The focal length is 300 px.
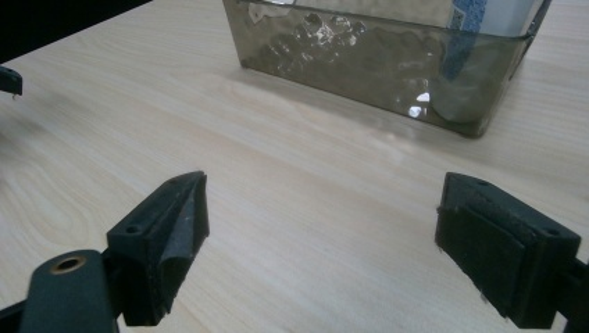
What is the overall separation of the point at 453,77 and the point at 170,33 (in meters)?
0.411

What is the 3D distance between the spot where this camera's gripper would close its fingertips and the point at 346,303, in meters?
0.080

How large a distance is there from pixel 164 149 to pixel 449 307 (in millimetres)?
237

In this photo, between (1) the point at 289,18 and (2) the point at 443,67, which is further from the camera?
(1) the point at 289,18

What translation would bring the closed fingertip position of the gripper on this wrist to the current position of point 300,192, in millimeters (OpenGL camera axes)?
(-4, -11, -98)

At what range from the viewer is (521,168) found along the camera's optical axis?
20.2cm

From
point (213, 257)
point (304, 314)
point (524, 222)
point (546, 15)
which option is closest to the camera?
point (524, 222)

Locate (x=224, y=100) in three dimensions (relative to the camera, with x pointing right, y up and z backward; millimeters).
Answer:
(-70, 66, -305)

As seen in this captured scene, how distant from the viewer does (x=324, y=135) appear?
0.250m

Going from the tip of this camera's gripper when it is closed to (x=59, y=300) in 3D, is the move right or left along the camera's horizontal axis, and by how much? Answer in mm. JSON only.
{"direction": "left", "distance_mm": 49}

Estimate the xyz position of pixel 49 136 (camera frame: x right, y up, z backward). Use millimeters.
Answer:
(-244, 30, -298)

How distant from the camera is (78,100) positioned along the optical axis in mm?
342

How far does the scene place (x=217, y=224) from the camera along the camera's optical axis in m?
0.201

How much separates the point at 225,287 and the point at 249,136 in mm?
131

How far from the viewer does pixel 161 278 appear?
6.9 cm

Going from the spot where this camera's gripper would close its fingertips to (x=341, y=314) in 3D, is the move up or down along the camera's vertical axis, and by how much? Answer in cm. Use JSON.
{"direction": "down", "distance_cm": 6.9}

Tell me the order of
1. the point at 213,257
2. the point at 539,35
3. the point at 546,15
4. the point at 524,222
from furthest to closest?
the point at 546,15, the point at 539,35, the point at 213,257, the point at 524,222

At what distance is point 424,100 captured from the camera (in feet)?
0.745

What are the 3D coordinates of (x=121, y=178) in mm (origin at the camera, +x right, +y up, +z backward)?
(-139, -10, -243)

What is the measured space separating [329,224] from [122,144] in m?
0.205

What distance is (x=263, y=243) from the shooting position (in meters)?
0.186

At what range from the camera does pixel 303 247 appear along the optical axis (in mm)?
181

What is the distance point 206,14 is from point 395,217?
464 millimetres

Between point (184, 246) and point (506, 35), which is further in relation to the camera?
point (506, 35)

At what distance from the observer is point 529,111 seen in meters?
0.241

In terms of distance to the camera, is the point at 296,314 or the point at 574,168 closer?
the point at 296,314

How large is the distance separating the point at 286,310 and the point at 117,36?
0.500 m
